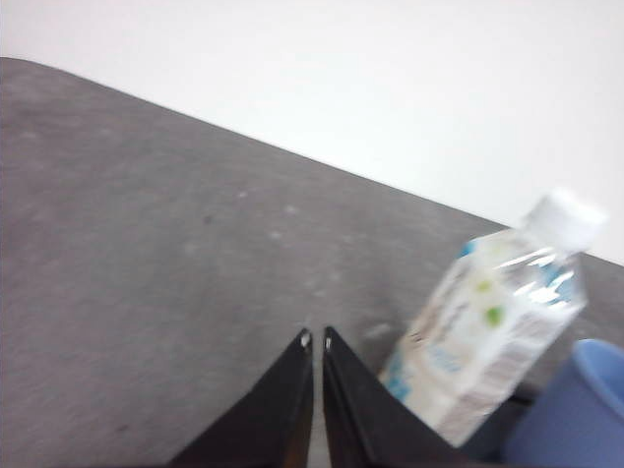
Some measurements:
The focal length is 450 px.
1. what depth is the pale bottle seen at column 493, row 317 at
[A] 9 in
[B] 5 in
A
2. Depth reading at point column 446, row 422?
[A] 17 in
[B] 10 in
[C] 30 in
B
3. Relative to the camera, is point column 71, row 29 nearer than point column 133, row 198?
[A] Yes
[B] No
B
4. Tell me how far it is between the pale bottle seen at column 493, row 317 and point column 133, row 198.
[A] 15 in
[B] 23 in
A
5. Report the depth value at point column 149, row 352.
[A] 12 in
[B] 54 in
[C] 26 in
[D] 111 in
A
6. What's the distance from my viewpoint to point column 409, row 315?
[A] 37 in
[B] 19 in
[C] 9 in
B
